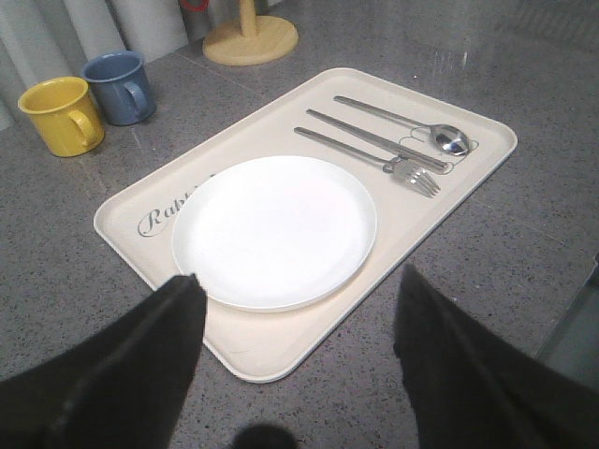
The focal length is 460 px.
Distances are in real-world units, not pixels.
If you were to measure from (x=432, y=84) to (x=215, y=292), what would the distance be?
39.0 cm

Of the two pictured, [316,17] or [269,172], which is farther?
[316,17]

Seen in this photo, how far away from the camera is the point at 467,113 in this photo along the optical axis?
521 mm

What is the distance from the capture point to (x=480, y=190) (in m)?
0.448

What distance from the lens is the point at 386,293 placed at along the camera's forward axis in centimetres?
37.5

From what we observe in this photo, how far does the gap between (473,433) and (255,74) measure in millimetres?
623

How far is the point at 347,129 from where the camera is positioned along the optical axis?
53.1cm

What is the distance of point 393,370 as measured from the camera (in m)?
0.329

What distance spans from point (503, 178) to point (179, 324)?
425 millimetres

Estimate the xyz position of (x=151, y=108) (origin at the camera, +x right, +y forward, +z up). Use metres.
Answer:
(-0.192, 0.594, 0.123)

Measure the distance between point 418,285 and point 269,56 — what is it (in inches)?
24.30

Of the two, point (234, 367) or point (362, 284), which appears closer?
point (234, 367)

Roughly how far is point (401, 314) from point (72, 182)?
0.487m

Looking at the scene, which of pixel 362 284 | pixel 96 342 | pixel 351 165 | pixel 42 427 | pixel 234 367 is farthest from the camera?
pixel 351 165

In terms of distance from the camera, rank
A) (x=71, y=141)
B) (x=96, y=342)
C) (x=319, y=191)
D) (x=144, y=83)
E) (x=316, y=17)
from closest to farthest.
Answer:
(x=96, y=342) < (x=319, y=191) < (x=71, y=141) < (x=144, y=83) < (x=316, y=17)

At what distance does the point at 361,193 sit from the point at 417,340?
332 millimetres

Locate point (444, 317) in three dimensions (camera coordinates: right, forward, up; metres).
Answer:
(0.030, 0.095, -0.023)

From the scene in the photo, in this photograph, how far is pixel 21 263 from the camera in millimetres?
435

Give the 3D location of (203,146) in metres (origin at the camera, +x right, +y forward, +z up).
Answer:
(-0.109, 0.520, 0.065)

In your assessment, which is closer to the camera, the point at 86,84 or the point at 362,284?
the point at 362,284

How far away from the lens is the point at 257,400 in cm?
32.2

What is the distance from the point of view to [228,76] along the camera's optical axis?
656mm

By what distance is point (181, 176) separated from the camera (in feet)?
1.643
